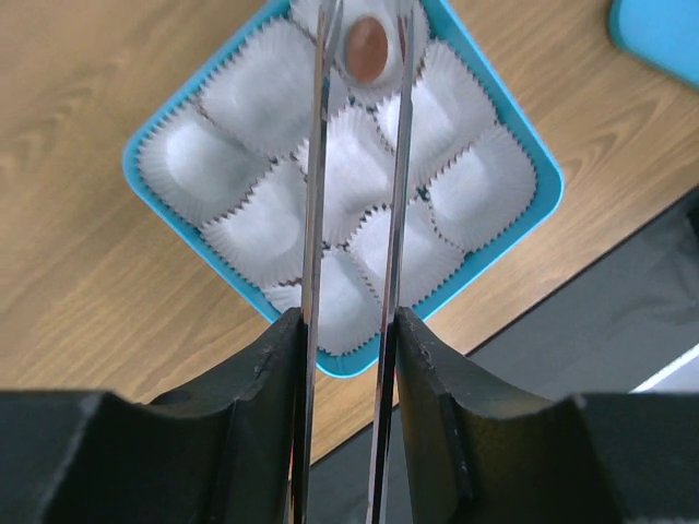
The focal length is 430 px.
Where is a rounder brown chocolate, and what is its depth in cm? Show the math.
Pixel: (367, 40)
Edges: (345, 50), (387, 50)
Size in pixels = 387 - 345 = 42 px
Real size ≈ 2.5 cm
Distance from the camera = focal length * real size / size in pixels = 430 * 2.5 / 42 = 25.6 cm
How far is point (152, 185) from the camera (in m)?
0.244
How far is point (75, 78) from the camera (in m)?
0.255
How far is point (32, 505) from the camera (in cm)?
2.9
